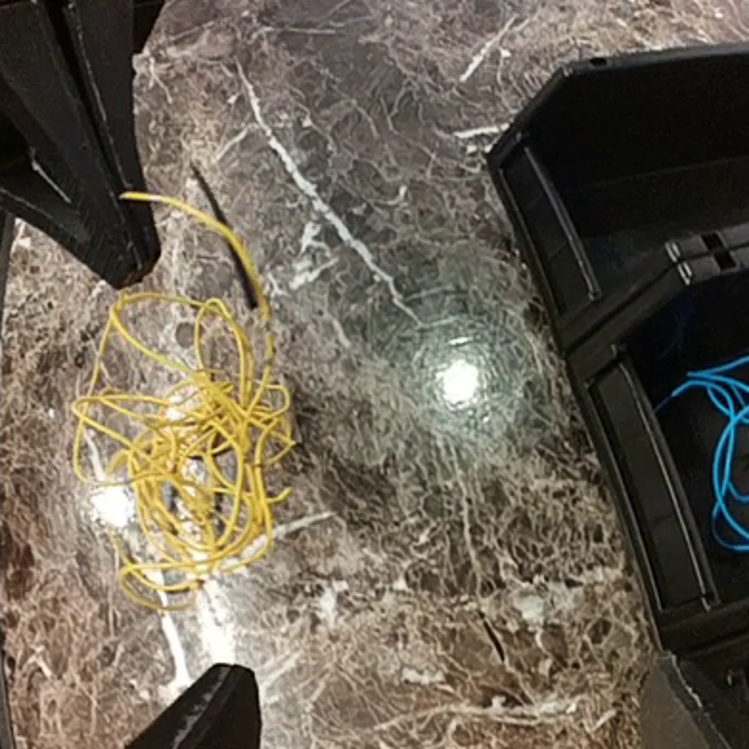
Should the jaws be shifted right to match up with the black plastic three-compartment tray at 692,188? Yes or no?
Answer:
Yes
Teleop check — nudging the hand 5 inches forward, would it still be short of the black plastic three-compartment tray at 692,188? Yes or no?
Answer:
Yes
